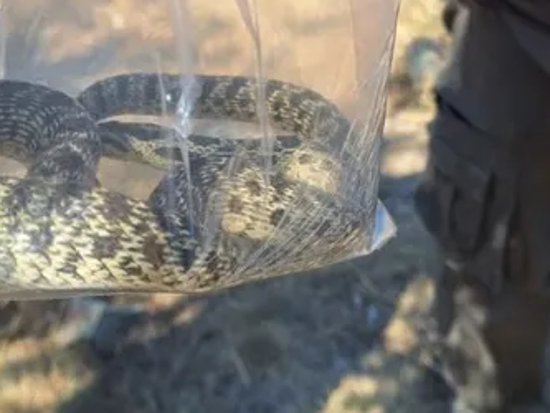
### What's the z-distance of the cargo pocket at (x=468, y=202) from the camera? Tell me briefly.
Looking through the camera, the cargo pocket at (x=468, y=202) is about 7.0 feet away.

### Give an estimate of the overall length of the cargo pocket at (x=468, y=202). Tell me briefly.
Physically, the cargo pocket at (x=468, y=202) is about 0.7 feet in length.

